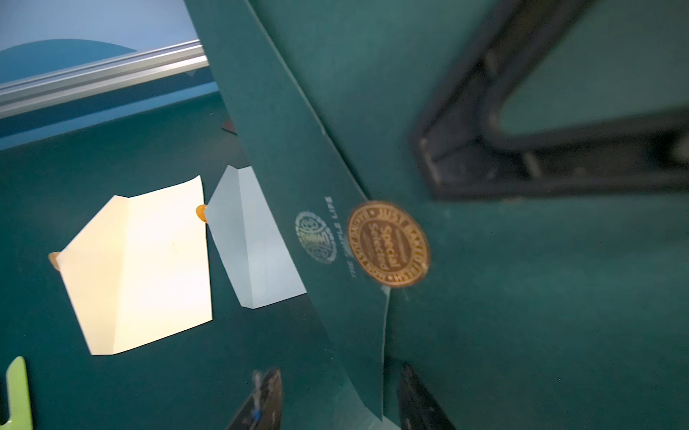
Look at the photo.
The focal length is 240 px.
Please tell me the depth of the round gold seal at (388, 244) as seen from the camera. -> 6.8 centimeters
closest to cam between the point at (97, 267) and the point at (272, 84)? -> the point at (272, 84)
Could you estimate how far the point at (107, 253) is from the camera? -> 30.7 centimeters
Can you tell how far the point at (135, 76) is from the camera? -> 38.7 centimeters
